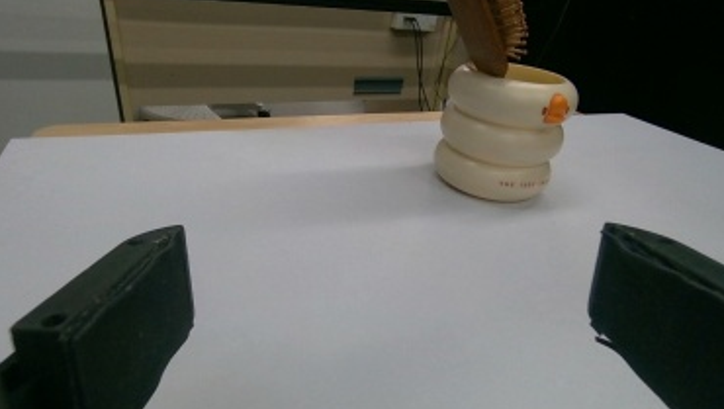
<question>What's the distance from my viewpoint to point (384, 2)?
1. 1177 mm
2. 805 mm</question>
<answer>1</answer>
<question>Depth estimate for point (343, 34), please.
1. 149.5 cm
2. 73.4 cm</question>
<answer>1</answer>
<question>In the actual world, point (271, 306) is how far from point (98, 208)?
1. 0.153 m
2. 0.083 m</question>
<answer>1</answer>
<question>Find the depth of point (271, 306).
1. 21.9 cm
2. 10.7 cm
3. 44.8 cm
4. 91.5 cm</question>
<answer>1</answer>
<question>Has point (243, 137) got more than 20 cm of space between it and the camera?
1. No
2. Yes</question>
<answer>2</answer>
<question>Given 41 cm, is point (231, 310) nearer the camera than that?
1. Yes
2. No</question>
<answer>1</answer>
